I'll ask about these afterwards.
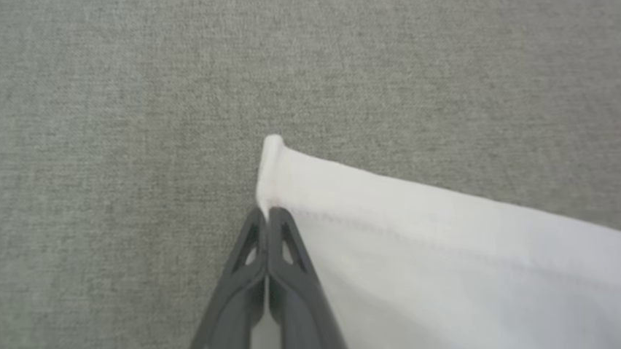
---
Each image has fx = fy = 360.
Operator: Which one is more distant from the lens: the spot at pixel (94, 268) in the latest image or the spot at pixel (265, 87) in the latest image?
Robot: The spot at pixel (265, 87) in the latest image
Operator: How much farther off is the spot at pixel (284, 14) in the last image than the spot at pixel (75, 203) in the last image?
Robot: 0.031 meters
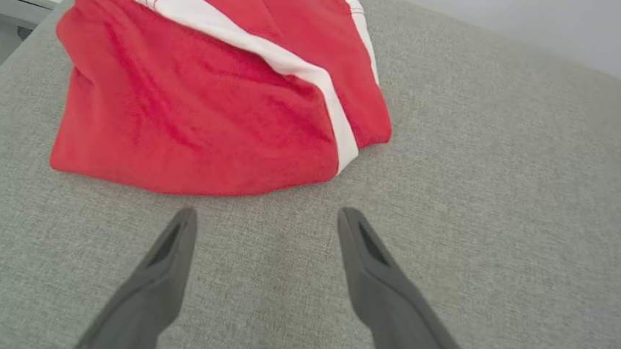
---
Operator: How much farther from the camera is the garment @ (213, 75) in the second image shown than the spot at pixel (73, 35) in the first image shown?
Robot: 0.061 meters
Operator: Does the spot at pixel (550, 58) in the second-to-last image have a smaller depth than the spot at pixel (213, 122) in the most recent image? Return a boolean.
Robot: True
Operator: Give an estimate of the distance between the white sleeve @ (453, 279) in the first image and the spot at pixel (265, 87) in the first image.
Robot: 0.073 meters
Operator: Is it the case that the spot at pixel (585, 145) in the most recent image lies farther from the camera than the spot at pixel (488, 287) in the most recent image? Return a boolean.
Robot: True
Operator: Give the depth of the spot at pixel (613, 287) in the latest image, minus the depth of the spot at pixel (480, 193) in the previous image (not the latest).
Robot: 0.086 meters
